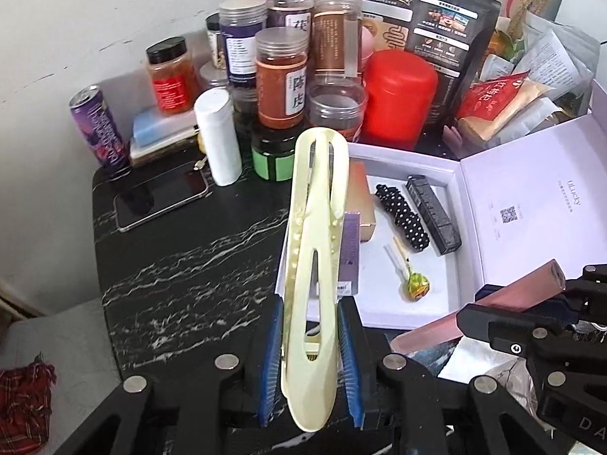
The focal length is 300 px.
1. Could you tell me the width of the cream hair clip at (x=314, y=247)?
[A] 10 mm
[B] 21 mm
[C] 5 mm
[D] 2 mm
B
